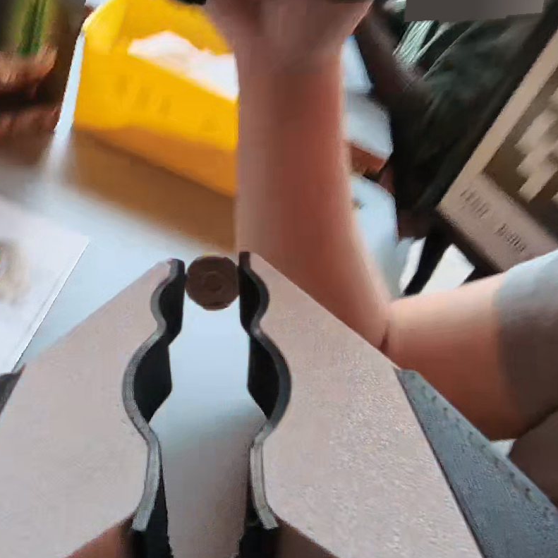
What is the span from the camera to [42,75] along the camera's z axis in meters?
0.51

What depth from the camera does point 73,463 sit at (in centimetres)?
7.5

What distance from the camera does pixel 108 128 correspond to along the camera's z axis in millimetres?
593

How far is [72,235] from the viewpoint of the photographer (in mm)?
468

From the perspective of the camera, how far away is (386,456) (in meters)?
0.08

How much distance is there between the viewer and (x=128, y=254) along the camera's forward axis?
1.592 feet

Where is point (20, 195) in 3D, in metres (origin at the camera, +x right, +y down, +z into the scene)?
(-0.225, -0.069, 0.474)

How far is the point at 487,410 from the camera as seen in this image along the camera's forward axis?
1.158 feet

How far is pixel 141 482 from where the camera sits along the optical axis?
0.07 m

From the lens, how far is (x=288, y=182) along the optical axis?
0.30 meters

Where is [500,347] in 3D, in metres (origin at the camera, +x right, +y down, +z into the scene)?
(0.125, 0.042, 0.342)
